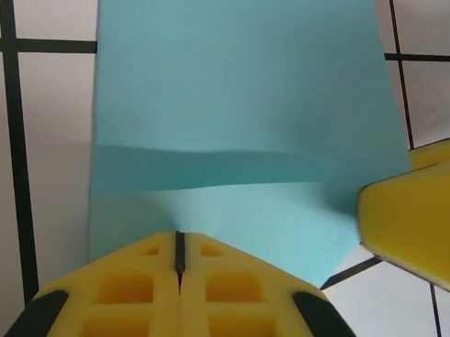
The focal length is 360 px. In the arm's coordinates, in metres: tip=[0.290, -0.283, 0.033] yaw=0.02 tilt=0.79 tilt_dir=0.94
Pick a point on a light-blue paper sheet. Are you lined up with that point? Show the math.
Light-blue paper sheet: pixel (246, 114)
Where the gripper would land if lowered straight down: (139, 236)
Offset right in the picture ≈ 0.045 m
Offset up in the picture ≈ 0.042 m
Picture right, in the arm's axes = (cos(yaw), sin(yaw)) = (cos(0.02), sin(0.02)) = (1.000, 0.020)
Picture up, in the arm's axes = (-sin(yaw), cos(yaw)) = (-0.020, 1.000)
Move = offset right × picture right + offset up × picture up = 0.045 × (1.000, 0.020) + 0.042 × (-0.020, 1.000) = (0.044, 0.043) m
Target = tip + move = (0.290, -0.283) + (0.044, 0.043) = (0.334, -0.240) m
Length of the move = √(0.044² + 0.043²) = 0.062 m
Lined up (within 0.02 m)? 0.062 ≥ 0.02, so no
